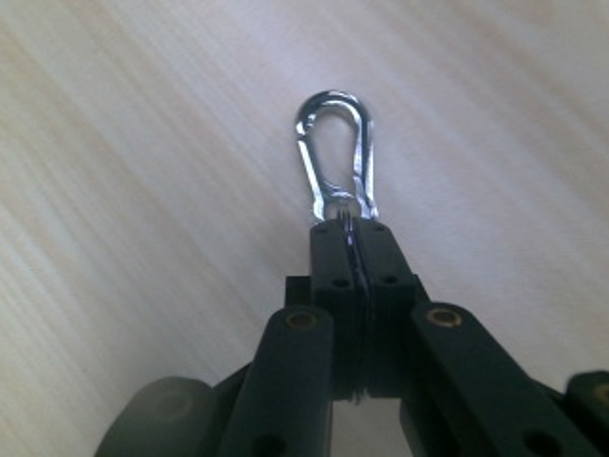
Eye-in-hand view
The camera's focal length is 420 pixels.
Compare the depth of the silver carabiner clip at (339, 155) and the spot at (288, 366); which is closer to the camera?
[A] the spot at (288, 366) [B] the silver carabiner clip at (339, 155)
A

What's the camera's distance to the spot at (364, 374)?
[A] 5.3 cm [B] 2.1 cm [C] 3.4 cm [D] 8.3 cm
D

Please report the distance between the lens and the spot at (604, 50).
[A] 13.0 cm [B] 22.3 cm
A

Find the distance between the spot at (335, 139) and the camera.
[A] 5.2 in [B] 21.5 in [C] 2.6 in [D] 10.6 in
A

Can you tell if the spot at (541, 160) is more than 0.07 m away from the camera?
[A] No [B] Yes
B

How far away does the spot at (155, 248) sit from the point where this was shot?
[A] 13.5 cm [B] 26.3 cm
A

